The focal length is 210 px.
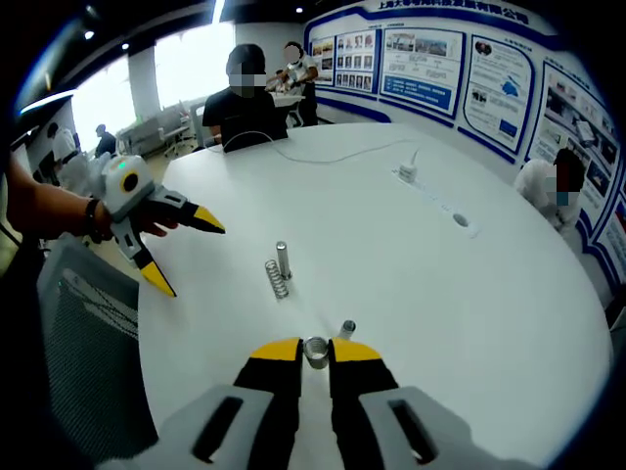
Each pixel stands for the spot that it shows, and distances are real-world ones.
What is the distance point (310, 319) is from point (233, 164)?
18.22 inches

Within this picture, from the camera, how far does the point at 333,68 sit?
271.0 centimetres

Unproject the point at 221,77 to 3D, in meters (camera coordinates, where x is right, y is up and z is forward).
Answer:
(-1.898, 3.283, 2.815)

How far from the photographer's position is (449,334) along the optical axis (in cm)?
19.7

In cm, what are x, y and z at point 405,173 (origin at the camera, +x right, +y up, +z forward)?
(20.8, 15.9, 43.2)

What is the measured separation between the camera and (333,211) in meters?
0.356

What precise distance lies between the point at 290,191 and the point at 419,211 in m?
0.258

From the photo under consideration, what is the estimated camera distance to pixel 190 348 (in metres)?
0.181

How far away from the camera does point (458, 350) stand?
7.11 inches

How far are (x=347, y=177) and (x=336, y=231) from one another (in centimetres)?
18.3

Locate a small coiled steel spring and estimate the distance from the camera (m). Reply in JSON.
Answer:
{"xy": [315, 353], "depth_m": 0.118}

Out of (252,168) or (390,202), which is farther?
(252,168)

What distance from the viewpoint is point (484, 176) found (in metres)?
0.559

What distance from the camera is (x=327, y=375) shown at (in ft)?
0.571

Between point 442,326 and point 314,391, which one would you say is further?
point 442,326

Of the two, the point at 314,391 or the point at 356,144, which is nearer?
the point at 314,391

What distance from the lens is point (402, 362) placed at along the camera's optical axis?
0.180 meters

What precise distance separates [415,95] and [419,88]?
0.374 feet

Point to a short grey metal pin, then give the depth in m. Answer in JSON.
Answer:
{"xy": [347, 328], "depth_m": 0.156}
